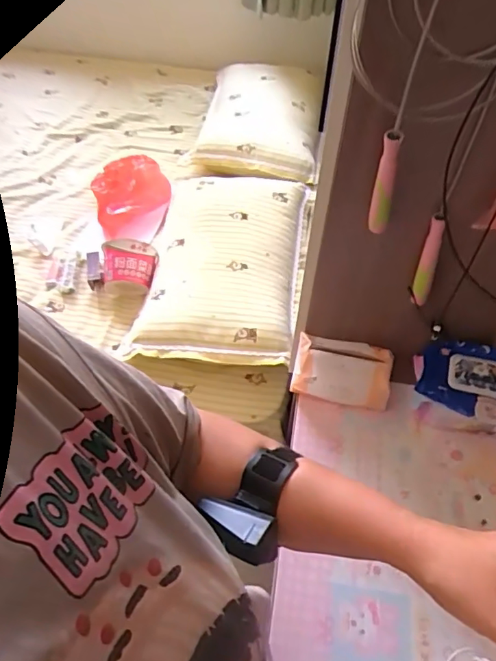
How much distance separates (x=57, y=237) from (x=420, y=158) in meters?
1.199

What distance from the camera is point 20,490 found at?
0.229 meters

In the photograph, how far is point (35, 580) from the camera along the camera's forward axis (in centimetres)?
21.5

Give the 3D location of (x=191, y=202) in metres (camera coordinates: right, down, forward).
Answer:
(-0.164, -0.372, 1.482)

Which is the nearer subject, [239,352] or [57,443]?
[57,443]

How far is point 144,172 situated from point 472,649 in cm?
140.7

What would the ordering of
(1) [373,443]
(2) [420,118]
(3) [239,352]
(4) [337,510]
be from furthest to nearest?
(3) [239,352] → (1) [373,443] → (2) [420,118] → (4) [337,510]

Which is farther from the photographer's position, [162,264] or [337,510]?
[162,264]

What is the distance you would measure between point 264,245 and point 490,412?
0.721 metres

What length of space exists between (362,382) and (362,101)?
1.481 feet

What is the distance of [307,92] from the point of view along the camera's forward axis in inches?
64.93

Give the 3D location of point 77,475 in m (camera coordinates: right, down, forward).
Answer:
(-0.086, 0.073, 0.258)

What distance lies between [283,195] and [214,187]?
19.9 centimetres

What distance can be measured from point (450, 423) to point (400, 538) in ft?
1.653

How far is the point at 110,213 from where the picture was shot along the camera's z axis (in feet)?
4.790

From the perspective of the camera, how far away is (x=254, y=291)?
1223 mm

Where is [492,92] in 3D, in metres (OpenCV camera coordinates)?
(0.227, -0.221, 0.474)

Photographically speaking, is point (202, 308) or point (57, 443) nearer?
point (57, 443)

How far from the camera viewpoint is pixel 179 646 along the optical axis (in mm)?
262

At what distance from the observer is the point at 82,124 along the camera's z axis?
5.872ft

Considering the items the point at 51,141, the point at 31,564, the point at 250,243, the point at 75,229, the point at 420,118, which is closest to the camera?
the point at 31,564

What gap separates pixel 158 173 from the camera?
1552 mm

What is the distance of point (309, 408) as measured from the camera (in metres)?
0.879
